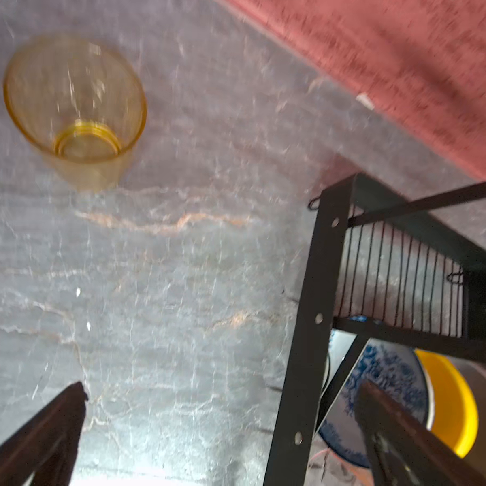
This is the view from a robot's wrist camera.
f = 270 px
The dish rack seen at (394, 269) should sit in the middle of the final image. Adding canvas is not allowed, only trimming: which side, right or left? left
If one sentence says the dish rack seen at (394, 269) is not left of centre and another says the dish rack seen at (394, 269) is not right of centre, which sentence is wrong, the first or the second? the second
